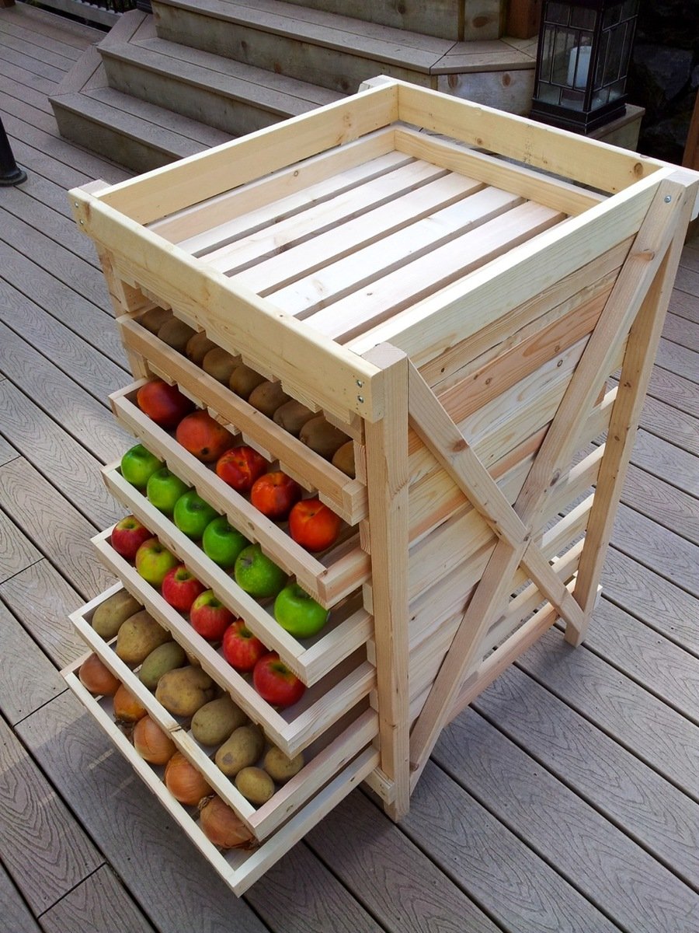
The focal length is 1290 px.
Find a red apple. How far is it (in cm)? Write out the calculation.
Pixel: (163, 403)
Edge pixels: (138, 390), (187, 414)
Size in pixels = sqrt((187 - 138)^2 + (414 - 390)^2) = 55 px
Real size: about 7.7 cm
Distance = focal length * real size / size in pixels = 1290 * 7.7 / 55 = 180.6 cm
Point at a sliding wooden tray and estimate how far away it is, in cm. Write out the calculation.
Pixel: (187, 817)
Edge pixels: (61, 672), (304, 834)
Size in pixels = sqrt((304 - 61)^2 + (834 - 672)^2) = 292 px
Real size: about 41.7 cm
Distance = focal length * real size / size in pixels = 1290 * 41.7 / 292 = 184.2 cm
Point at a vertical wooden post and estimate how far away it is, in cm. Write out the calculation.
Pixel: (388, 572)
Edge pixels: (385, 344), (396, 818)
Size in pixels = sqrt((396 - 385)^2 + (818 - 344)^2) = 474 px
Real size: about 58.1 cm
Distance = focal length * real size / size in pixels = 1290 * 58.1 / 474 = 158.1 cm
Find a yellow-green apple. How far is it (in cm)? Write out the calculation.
Pixel: (299, 612)
Edge pixels: (279, 592), (318, 630)
Size in pixels = sqrt((318 - 279)^2 + (630 - 592)^2) = 54 px
Real size: about 7.0 cm
Distance = focal length * real size / size in pixels = 1290 * 7.0 / 54 = 167.2 cm
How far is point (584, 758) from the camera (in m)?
2.090
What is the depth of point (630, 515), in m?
2.470
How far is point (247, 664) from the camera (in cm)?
177.1
